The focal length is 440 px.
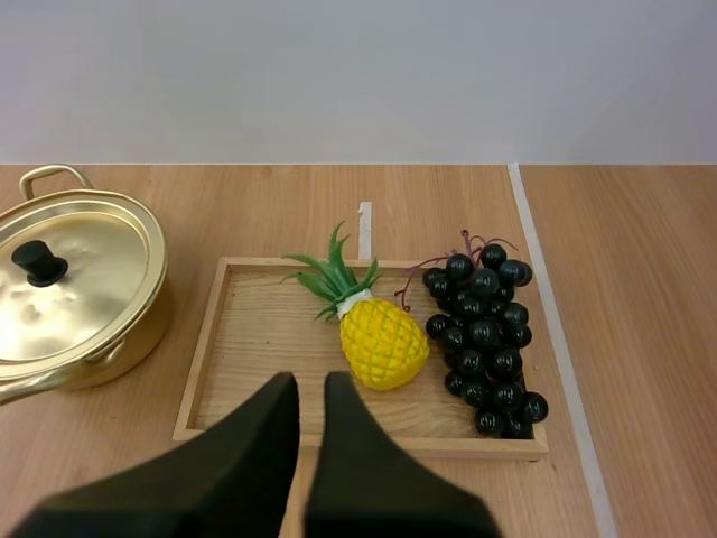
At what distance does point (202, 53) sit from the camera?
1.260ft

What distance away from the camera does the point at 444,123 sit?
44.2 cm

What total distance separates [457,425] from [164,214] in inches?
13.94

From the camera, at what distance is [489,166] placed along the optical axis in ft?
1.583

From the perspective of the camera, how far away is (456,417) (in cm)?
32.2

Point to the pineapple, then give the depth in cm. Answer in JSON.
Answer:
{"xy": [382, 341], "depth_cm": 29.6}

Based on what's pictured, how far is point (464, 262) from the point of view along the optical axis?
0.340 m

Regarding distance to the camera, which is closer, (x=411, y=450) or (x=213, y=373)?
(x=411, y=450)

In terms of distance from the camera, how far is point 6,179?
48.6 centimetres

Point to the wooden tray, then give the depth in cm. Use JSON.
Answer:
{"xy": [258, 336], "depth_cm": 36.3}

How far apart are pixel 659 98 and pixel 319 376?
16.10 inches

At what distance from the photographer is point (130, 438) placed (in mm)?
327

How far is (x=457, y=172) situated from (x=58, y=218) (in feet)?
1.258

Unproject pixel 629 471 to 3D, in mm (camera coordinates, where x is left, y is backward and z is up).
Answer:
(-189, -306, -141)

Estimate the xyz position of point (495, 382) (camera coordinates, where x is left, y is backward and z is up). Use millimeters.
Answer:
(-93, -304, -77)

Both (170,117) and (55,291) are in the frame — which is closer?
(55,291)

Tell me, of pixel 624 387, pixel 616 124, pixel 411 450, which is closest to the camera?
pixel 411 450

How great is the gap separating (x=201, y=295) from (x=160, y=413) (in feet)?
0.353

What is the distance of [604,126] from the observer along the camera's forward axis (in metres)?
0.439
